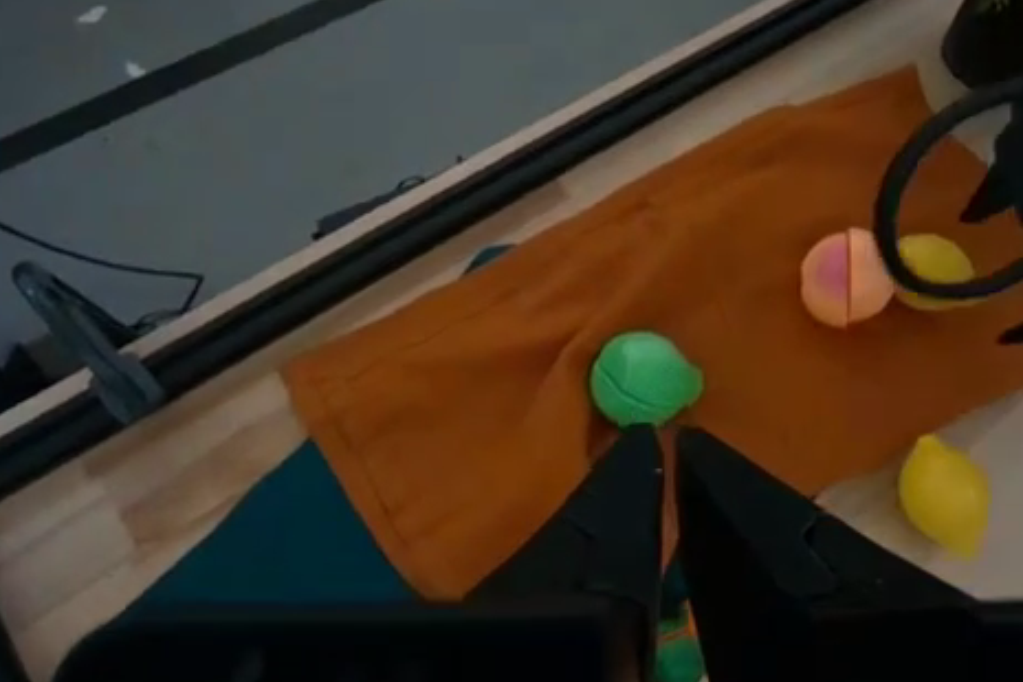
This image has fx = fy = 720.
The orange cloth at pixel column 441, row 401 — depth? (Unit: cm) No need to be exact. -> 37 centimeters.
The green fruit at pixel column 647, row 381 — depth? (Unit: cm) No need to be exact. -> 35 centimeters.
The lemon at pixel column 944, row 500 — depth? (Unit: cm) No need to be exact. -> 36 centimeters.
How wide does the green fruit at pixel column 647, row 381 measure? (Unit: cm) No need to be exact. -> 5 centimeters.
